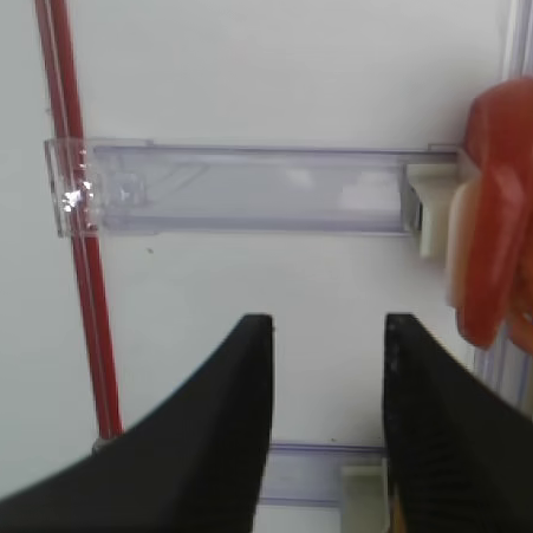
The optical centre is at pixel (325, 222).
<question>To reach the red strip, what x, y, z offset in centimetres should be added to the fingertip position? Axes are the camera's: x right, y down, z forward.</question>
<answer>[-10.0, 0.9, 12.5]</answer>
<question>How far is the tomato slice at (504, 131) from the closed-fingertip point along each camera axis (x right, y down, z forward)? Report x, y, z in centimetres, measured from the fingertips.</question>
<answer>[4.7, -5.2, 3.5]</answer>
